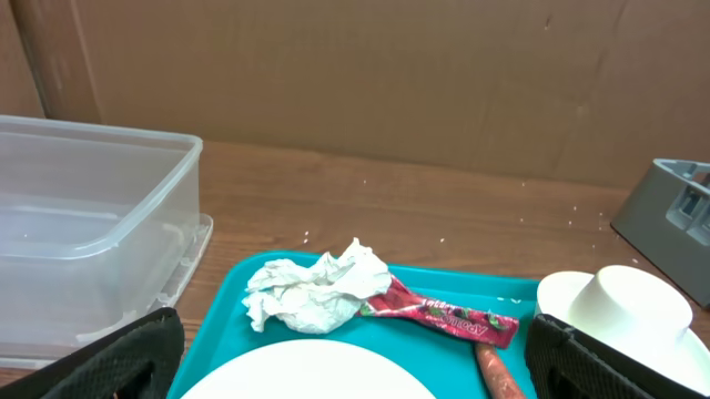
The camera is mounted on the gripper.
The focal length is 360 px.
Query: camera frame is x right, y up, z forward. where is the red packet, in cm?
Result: 9.6, -9.9, 28.4
